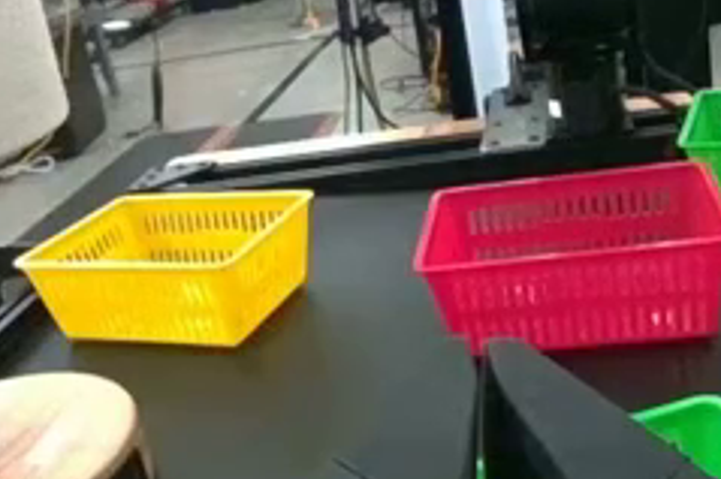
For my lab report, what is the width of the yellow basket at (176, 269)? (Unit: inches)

7

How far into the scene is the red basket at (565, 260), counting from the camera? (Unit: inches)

19

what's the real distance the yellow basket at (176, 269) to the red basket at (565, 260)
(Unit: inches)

9

